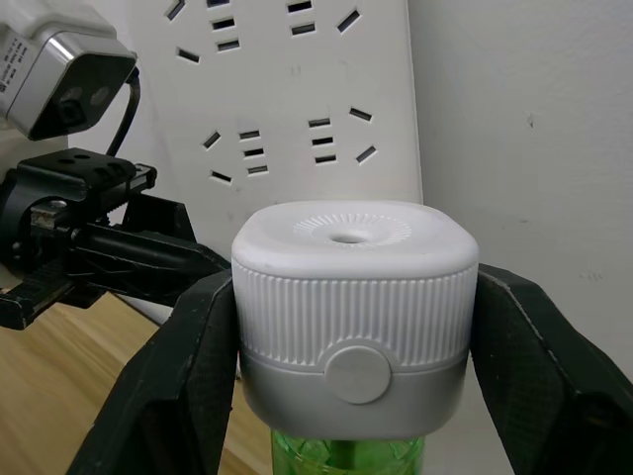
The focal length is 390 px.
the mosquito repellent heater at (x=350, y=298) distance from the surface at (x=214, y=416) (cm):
3
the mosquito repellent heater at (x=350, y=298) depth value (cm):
7
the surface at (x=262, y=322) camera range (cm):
8
